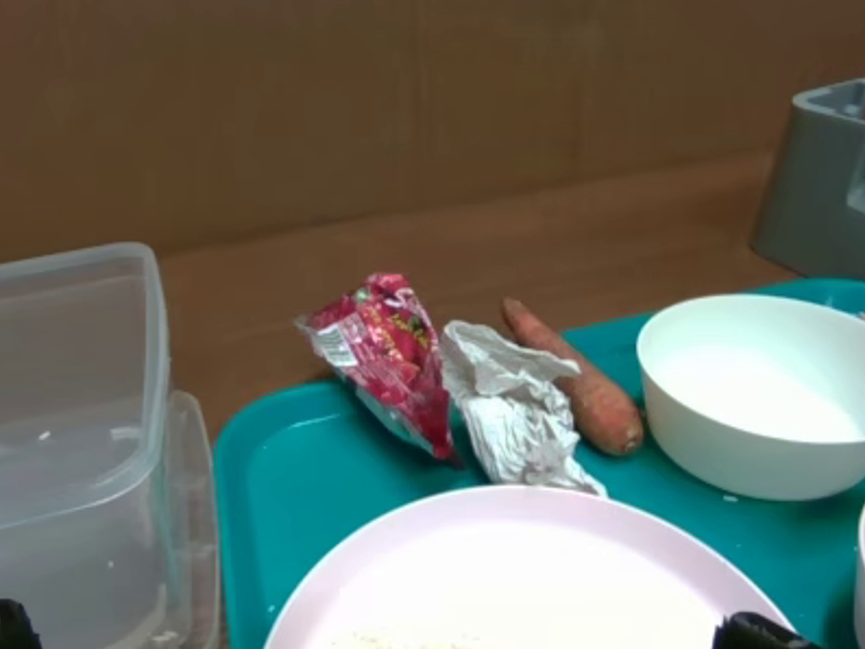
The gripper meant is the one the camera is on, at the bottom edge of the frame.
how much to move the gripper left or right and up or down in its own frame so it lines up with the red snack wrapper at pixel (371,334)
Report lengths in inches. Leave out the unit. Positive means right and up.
[-0.1, -2.8]
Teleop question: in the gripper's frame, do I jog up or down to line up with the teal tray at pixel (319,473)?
down
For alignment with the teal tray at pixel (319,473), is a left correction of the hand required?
Yes.
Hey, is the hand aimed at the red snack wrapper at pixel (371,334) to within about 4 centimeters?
No.
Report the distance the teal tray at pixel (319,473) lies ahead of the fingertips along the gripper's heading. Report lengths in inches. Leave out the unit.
9.0
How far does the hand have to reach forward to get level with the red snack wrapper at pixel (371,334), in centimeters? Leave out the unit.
29.2
